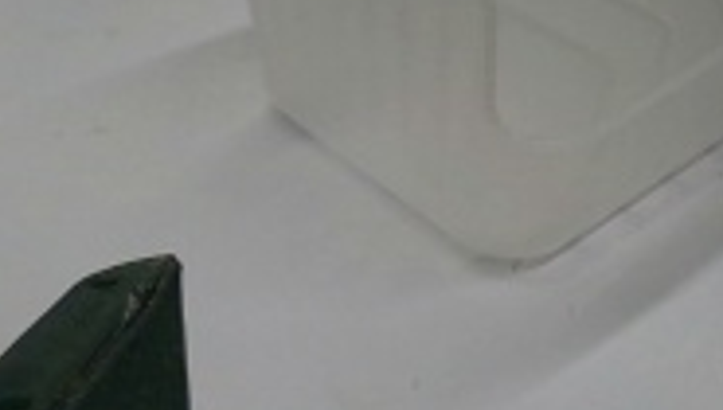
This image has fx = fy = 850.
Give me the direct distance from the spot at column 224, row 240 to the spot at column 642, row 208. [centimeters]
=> 13.2 cm.
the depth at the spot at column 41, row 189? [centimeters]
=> 27.8 cm.
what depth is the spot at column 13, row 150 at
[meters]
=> 0.295 m.
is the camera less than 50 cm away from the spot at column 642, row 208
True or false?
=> True.
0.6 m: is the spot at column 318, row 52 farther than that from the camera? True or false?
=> False.
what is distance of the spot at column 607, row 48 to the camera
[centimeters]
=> 32.8 cm.
